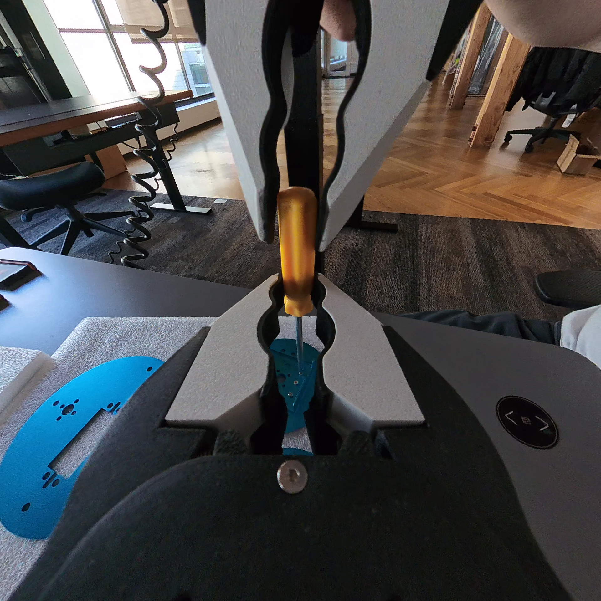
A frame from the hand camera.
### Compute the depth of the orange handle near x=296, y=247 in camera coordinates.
10.6cm.

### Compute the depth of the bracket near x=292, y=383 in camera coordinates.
19.7cm.

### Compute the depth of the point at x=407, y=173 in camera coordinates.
237.4cm.

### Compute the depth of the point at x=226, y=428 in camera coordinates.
6.4cm.

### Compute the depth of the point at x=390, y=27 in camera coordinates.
6.8cm.

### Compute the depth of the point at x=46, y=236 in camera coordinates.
163.8cm.

